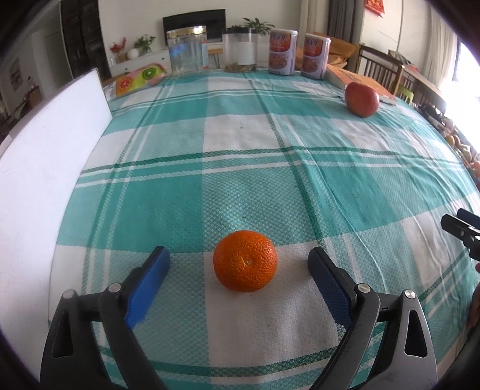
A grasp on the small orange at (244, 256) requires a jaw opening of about 33 mm.
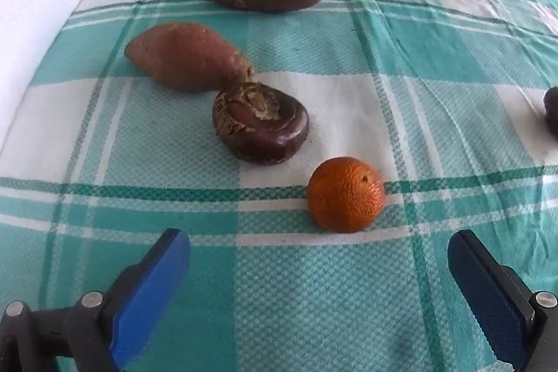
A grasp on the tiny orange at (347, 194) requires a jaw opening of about 31 mm.
